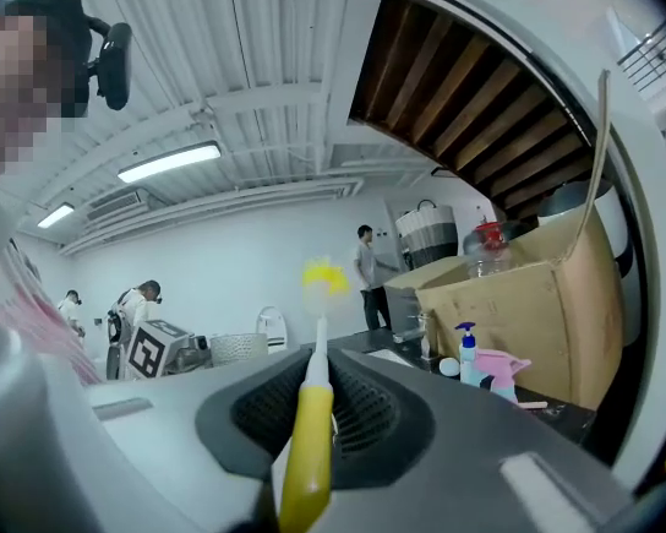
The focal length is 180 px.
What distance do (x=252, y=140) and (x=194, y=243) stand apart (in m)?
1.705

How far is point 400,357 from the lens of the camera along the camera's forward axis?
2.105 ft

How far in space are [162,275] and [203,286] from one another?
0.765 m

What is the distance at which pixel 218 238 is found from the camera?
2395 mm

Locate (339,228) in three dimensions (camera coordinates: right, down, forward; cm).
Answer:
(10.2, -56.3, 269.9)

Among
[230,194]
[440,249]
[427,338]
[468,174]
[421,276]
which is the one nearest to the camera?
[427,338]

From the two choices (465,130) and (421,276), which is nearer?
(421,276)

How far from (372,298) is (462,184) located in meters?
2.869

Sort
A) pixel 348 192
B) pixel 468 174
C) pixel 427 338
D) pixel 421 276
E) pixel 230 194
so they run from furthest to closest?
pixel 348 192 → pixel 230 194 → pixel 468 174 → pixel 421 276 → pixel 427 338

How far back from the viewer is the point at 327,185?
7.871 feet

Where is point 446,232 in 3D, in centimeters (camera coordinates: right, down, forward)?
(76.0, -22.3, 112.8)

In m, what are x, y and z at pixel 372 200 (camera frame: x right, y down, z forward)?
(0.647, -1.060, 2.846)

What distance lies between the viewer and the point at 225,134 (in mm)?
1478

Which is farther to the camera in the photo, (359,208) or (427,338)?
(359,208)

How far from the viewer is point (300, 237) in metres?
2.590

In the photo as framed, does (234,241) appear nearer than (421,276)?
No

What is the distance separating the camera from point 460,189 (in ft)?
9.877

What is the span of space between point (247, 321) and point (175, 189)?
2.107 metres

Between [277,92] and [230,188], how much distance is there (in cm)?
157.9

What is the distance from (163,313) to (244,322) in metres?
1.306

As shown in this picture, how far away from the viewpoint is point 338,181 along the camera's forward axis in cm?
236.5

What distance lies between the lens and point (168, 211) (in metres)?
1.951

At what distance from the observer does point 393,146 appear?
2.112m
